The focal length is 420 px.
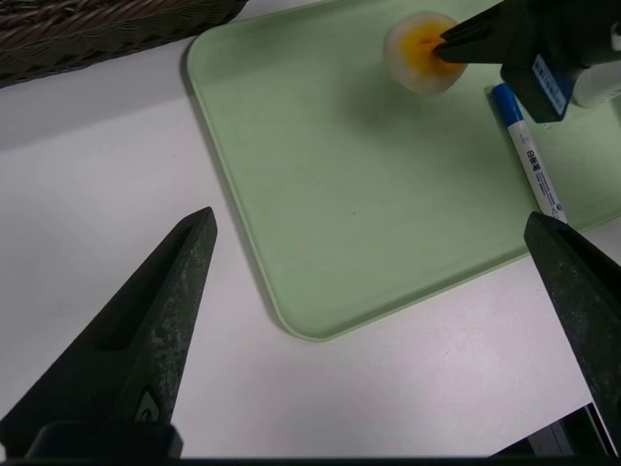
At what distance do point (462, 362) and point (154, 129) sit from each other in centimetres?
31.7

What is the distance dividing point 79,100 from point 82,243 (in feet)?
0.373

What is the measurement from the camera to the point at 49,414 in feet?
0.216

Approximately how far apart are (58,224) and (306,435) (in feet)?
0.813

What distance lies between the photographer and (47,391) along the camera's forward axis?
0.069m

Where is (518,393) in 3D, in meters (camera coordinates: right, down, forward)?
(0.177, 0.136, 0.340)

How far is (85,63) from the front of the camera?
0.337 metres

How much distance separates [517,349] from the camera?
34.5cm

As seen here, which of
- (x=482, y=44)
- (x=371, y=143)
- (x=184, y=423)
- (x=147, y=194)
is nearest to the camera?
(x=482, y=44)

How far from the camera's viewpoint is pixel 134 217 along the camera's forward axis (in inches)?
13.06

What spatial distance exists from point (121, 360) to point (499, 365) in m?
0.342

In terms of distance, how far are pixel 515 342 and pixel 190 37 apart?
0.378 metres

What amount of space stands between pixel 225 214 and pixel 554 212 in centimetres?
28.1

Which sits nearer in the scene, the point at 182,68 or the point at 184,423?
the point at 184,423

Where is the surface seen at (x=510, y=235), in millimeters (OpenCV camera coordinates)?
(177, 3, 358)

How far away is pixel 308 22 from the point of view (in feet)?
1.207

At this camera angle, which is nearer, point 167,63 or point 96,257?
point 96,257

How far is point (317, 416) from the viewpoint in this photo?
323 mm

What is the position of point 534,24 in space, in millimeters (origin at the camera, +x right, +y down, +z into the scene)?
(119, -110, 212)

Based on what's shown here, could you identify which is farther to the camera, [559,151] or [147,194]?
[559,151]

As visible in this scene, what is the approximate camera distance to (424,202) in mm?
355

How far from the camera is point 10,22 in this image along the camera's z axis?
247mm

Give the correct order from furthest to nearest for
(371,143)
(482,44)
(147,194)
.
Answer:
(371,143) > (147,194) > (482,44)
